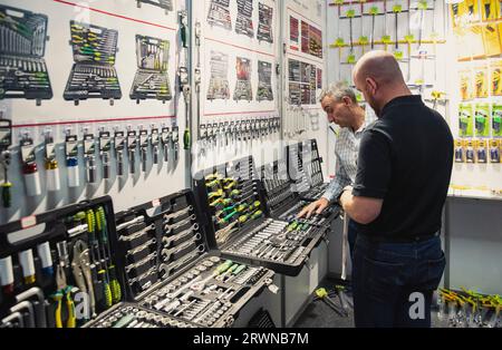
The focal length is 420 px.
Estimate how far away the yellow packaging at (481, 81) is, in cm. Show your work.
Endpoints: (480, 68), (481, 98)
Actual span ~ 27.3 cm
Apparent span = sqrt((481 - 480)**2 + (98 - 68)**2) = 30 px
Depth = focal length * actual span / apparent span = 420 * 27.3 / 30 = 382.2 cm
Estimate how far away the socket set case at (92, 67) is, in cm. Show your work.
Endpoints: (76, 21), (76, 105)
Actual span ~ 32.6 cm
Apparent span = 105 - 21 = 84 px
Depth = focal length * actual span / apparent span = 420 * 32.6 / 84 = 163.0 cm
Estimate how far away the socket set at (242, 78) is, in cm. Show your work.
Endpoints: (244, 57), (242, 100)
Actual span ~ 29.6 cm
Apparent span = sqrt((244 - 242)**2 + (100 - 57)**2) = 43 px
Depth = focal length * actual span / apparent span = 420 * 29.6 / 43 = 289.1 cm
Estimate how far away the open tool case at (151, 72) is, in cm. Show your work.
Endpoints: (151, 36), (150, 99)
Actual span ~ 29.0 cm
Apparent span = sqrt((151 - 150)**2 + (99 - 36)**2) = 63 px
Depth = focal length * actual span / apparent span = 420 * 29.0 / 63 = 193.3 cm
